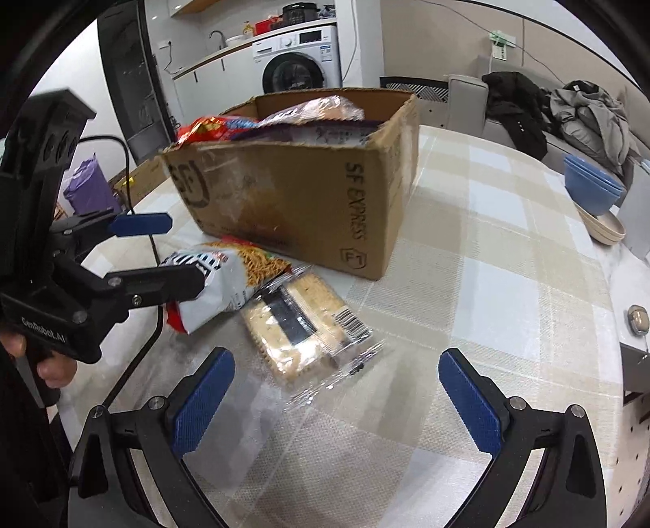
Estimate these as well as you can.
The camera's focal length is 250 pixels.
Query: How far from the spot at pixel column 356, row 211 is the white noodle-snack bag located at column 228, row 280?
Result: It's about 0.082 metres.
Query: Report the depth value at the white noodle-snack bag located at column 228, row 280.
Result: It's 0.134 metres away.
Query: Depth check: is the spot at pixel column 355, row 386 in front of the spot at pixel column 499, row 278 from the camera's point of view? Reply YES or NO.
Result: YES.
